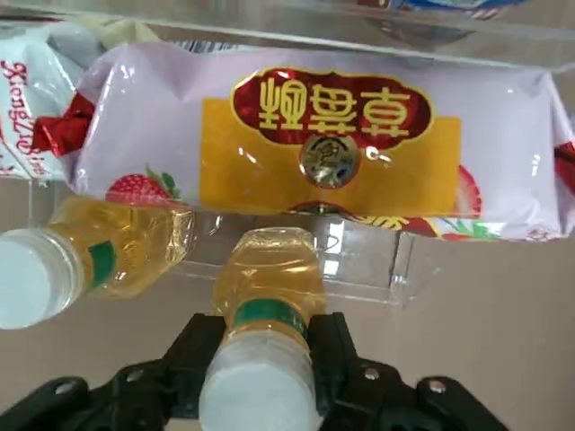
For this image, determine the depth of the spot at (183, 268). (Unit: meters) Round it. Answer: 0.30
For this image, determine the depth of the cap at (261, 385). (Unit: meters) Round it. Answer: 0.10
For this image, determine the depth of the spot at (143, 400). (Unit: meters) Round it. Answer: 0.09
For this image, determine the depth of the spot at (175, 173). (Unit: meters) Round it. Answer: 0.11
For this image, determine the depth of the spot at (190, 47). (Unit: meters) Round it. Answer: 0.12
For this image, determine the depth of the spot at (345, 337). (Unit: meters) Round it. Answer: 0.12
